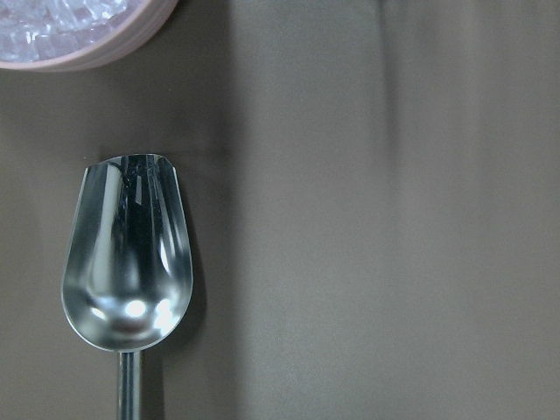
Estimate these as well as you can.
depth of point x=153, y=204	316 mm
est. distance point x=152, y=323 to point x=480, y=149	286 mm
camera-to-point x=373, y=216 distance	325 mm
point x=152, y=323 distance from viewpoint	302 mm
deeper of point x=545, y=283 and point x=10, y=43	Point x=545, y=283
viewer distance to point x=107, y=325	299 mm
